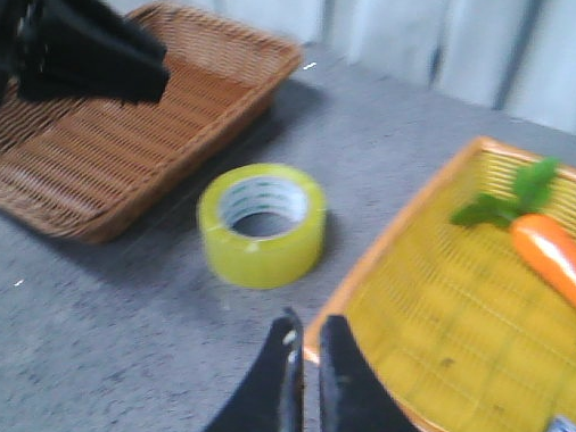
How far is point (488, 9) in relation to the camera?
58.9 centimetres

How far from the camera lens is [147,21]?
697 mm

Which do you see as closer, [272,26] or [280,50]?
[280,50]

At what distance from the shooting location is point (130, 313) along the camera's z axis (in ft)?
1.555

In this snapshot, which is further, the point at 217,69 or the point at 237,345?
the point at 217,69

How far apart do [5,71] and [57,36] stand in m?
0.029

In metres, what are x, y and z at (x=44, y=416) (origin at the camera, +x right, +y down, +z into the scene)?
(-0.175, 0.145, 0.413)

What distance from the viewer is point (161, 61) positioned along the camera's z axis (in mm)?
322

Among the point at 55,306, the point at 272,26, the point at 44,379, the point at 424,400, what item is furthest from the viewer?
the point at 272,26

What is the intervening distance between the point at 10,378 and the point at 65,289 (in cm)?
8.4

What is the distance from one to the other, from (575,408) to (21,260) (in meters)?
0.471

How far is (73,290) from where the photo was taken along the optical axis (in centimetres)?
49.0

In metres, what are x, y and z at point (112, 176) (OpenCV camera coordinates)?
(-0.180, -0.040, 0.576)

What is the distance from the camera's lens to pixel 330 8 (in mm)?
718

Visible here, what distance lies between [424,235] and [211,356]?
20.2 centimetres

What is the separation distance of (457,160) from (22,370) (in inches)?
15.80

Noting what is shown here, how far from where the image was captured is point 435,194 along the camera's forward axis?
0.477m

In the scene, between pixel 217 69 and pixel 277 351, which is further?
pixel 217 69

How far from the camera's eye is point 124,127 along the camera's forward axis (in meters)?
0.632

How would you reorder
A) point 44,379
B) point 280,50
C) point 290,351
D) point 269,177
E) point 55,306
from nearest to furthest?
1. point 290,351
2. point 44,379
3. point 55,306
4. point 269,177
5. point 280,50

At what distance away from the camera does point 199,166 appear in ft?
1.916

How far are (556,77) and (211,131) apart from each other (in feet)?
1.258

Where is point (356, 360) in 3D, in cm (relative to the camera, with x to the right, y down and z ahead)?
(1.1, 2.4, 9.1)
